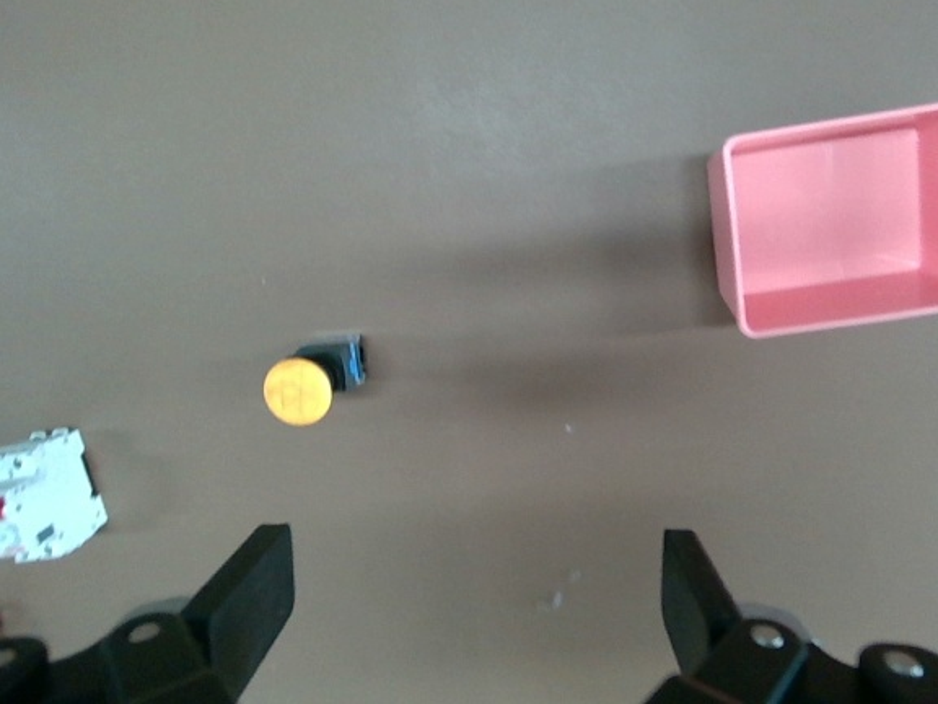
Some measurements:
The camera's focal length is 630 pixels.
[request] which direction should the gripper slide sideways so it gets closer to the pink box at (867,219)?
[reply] right
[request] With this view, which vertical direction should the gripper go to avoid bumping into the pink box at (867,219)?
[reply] down
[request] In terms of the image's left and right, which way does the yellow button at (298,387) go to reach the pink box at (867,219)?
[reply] right
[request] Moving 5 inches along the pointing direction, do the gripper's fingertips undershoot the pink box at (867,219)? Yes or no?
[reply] yes
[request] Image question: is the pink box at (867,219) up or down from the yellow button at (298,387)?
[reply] up
